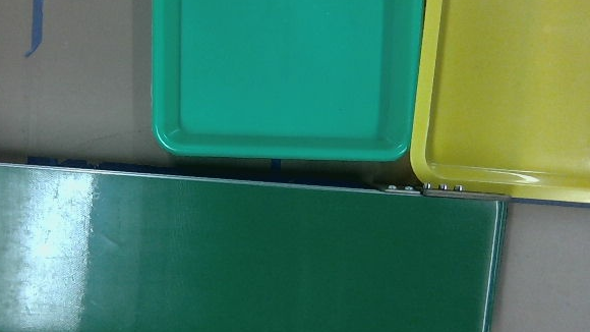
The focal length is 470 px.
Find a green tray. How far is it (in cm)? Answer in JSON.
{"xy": [288, 36], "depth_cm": 46.5}
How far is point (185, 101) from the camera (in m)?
0.470
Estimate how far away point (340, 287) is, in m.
0.424
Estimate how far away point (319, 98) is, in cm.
47.2
